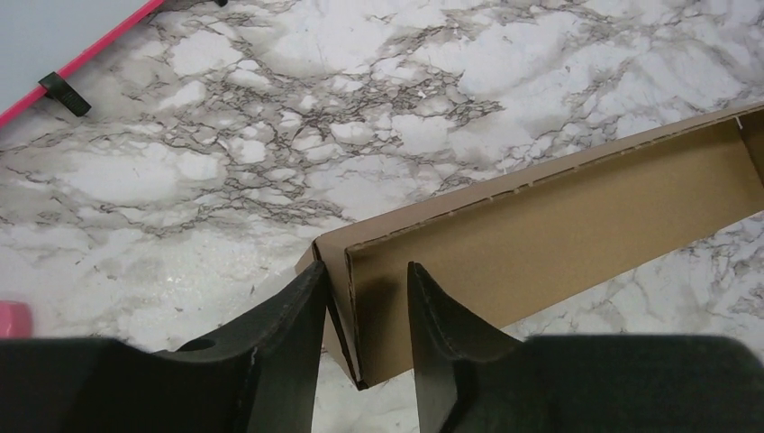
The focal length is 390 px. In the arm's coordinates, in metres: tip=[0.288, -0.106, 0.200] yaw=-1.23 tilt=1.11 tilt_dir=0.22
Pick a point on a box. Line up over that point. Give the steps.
Box: pixel (523, 238)
Spot straight below the gripper: (366, 270)
Error right in the image ≈ 0.075 m
Error up in the image ≈ 0.017 m
Image right, in the arm's axes = (cos(yaw), sin(yaw)) = (cos(-1.23), sin(-1.23)) = (0.334, -0.942)
Image up, in the arm's axes = (-sin(yaw), cos(yaw)) = (0.942, 0.334)
Move = error right × image right + error up × image up = 0.075 × (0.334, -0.942) + 0.017 × (0.942, 0.334) = (0.041, -0.065) m
Target = tip + move = (0.288, -0.106) + (0.041, -0.065) = (0.329, -0.171) m
Length of the move = √(0.041² + (-0.065)²) = 0.077 m
Lined up already (within 0.02 m)? 0.077 ≥ 0.02, so no
